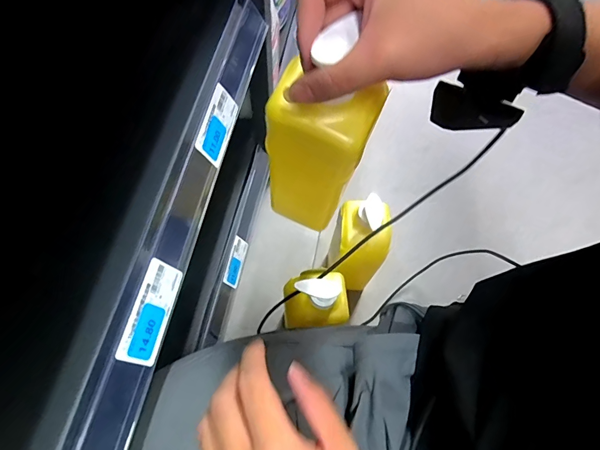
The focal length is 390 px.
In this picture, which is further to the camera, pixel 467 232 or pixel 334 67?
pixel 467 232

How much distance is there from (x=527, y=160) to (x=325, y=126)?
0.694 meters

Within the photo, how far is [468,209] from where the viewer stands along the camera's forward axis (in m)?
0.805

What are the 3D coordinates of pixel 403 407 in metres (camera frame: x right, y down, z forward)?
(0.090, 0.159, 0.335)

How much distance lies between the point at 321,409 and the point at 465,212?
674 millimetres

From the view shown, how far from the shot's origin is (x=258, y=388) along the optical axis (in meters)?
0.214

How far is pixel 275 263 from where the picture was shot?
75.8 cm

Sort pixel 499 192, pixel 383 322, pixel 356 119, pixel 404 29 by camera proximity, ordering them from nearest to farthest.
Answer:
pixel 404 29 < pixel 356 119 < pixel 383 322 < pixel 499 192

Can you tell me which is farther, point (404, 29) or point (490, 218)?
point (490, 218)

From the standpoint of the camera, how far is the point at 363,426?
328 mm

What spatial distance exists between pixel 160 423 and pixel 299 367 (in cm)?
22.6

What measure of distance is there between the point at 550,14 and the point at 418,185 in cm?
61.9

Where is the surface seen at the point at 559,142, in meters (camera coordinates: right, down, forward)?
(0.513, -0.163, 0.764)

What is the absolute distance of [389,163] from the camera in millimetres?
833

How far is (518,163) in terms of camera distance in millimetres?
789

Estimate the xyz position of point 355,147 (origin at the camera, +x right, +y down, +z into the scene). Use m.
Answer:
(0.038, -0.053, 0.263)

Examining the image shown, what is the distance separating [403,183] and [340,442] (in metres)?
0.694

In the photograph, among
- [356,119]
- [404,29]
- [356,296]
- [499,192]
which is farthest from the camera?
[499,192]

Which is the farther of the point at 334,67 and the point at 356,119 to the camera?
the point at 356,119

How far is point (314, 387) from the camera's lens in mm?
242

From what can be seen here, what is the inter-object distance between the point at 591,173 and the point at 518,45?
0.727 m

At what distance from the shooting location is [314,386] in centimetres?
24.2

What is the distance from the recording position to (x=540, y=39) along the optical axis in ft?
0.748
